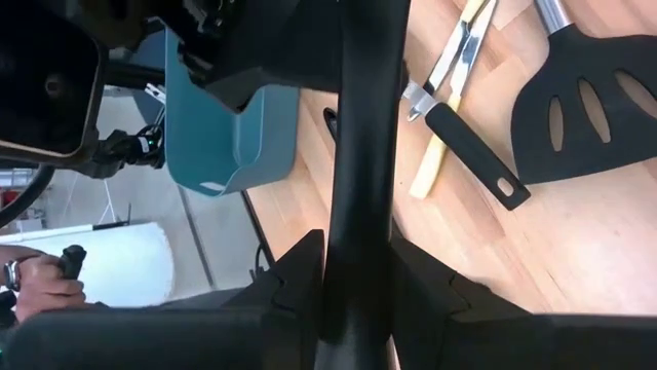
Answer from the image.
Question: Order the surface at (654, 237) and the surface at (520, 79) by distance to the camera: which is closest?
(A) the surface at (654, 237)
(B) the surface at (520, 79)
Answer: (A) the surface at (654, 237)

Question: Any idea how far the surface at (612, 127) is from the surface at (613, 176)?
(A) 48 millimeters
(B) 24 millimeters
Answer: (A) 48 millimeters

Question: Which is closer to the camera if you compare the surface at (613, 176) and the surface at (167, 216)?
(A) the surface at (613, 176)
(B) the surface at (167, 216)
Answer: (A) the surface at (613, 176)

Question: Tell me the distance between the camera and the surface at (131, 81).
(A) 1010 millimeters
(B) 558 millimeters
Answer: (B) 558 millimeters

